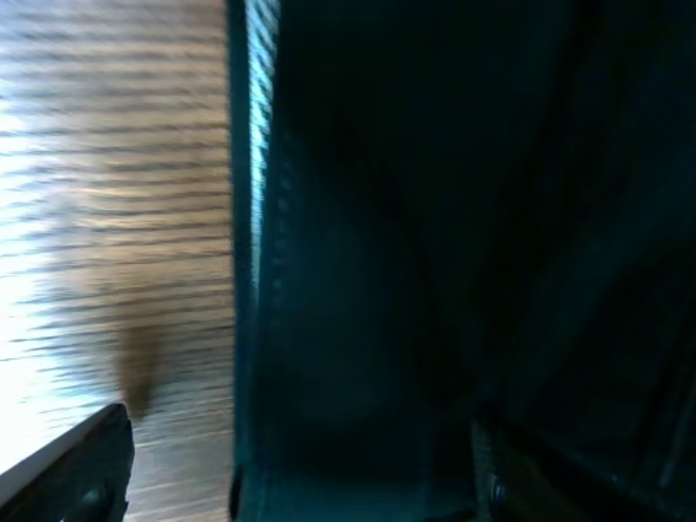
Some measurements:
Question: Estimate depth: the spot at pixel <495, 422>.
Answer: 8.8 centimeters

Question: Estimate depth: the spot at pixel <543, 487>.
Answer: 7.0 centimeters

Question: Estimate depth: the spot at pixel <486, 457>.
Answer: 9.1 centimeters

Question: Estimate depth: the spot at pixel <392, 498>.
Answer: 12.7 centimeters

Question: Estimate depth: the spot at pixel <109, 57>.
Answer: 6.9 centimeters

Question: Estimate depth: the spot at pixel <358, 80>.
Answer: 8.1 centimeters

